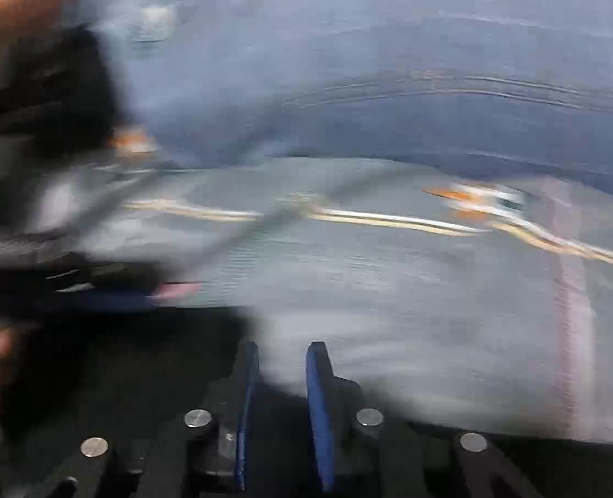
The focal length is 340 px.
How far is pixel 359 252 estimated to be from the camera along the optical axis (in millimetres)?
240

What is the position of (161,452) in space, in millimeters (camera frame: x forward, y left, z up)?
(62, 32, -46)

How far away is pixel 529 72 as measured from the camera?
0.26 m

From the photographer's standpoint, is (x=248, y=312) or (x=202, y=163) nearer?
(x=248, y=312)

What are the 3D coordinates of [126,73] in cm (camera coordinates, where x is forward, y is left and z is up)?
(46.1, 29.7, 30.4)

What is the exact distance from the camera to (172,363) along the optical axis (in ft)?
0.61

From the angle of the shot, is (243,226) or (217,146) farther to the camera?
(217,146)

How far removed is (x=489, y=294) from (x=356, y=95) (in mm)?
262

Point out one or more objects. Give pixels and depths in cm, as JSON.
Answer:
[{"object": "dark pants", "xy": [135, 360], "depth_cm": 19.0}, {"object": "bedspread", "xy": [438, 305], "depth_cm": 18.9}]

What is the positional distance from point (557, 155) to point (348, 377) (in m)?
0.32

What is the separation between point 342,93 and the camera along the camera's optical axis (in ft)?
1.16

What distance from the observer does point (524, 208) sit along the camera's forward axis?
254mm

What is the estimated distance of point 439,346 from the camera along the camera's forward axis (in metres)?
0.17

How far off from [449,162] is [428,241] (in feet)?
0.52

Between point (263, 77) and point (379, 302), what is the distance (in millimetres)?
319

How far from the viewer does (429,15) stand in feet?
0.91

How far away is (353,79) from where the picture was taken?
1.120ft

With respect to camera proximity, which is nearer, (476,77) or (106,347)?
(106,347)
